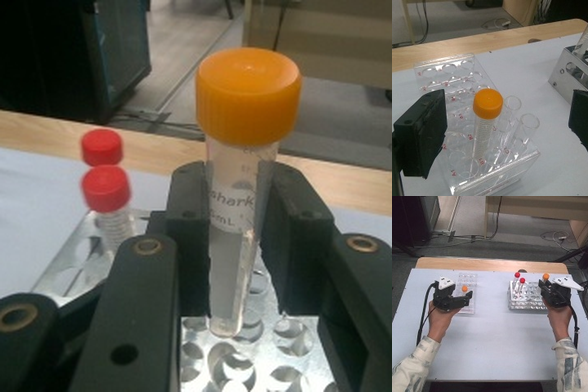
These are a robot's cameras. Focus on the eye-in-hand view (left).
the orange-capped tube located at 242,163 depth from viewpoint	7.0 centimeters
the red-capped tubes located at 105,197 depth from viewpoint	15.3 centimeters
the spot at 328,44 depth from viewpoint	129.4 centimeters
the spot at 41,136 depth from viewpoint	46.4 centimeters
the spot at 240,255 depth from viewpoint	9.3 centimeters
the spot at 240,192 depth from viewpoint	7.6 centimeters
